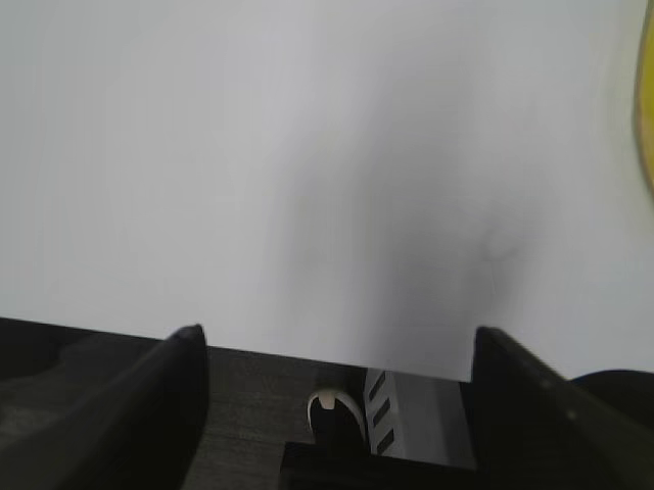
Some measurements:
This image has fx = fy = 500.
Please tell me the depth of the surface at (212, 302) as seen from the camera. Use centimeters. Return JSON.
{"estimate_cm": 29.7}

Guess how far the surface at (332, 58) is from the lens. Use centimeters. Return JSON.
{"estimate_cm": 25.2}

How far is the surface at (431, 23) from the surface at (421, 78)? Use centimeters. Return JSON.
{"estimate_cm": 2.5}

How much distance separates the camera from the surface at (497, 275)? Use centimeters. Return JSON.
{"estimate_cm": 27.9}

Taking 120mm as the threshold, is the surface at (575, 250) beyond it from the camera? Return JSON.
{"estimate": true}

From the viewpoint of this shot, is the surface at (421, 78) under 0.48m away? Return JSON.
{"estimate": true}

